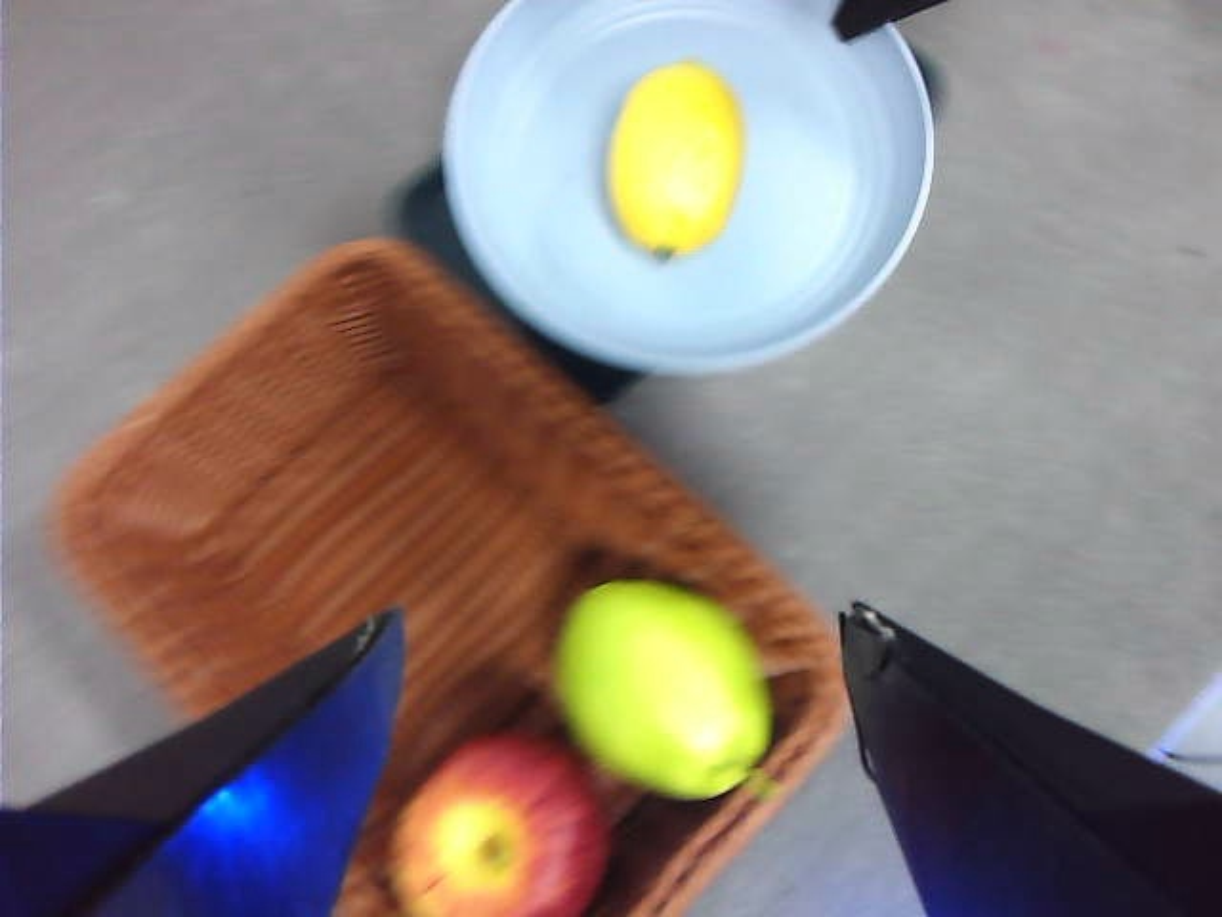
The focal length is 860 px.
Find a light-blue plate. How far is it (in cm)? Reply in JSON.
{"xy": [829, 205], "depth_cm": 43.0}
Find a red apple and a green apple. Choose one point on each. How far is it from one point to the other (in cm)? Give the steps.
Red apple: pixel (503, 831), depth ≈ 29.7 cm
Green apple: pixel (659, 679), depth ≈ 30.2 cm
Gap in the image plane ≈ 7.4 cm
Depth gap = 30.2 − 29.7 = 0.5 cm
Distance = √(gap in the image plane² + depth gap²) = √(7.4² + 0.5²) = 7.4 cm
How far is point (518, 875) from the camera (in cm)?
29.4
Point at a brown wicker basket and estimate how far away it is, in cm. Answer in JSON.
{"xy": [367, 453], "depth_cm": 41.8}
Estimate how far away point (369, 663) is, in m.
0.095
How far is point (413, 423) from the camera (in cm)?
42.0
